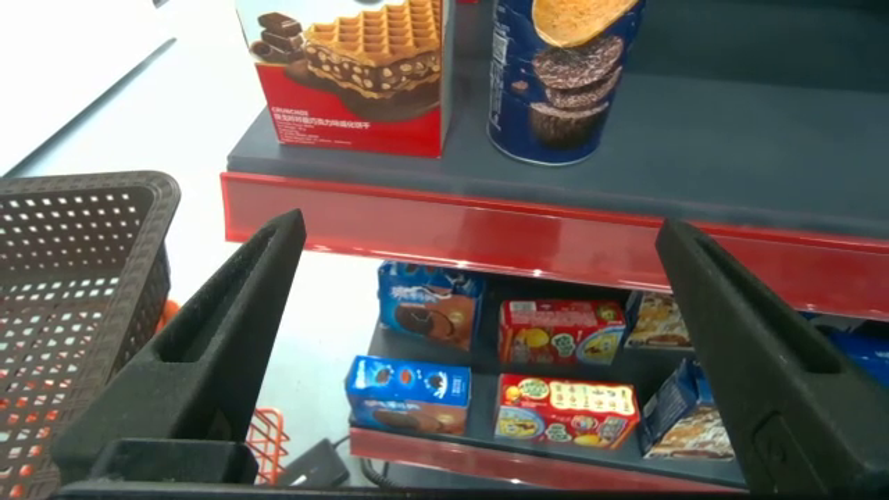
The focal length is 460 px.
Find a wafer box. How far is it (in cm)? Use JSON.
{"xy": [350, 56], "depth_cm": 20.8}
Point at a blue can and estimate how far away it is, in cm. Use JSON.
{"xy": [563, 40], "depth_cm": 19.5}
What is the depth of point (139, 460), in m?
0.061
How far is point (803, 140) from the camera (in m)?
0.267
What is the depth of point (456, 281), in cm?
55.9
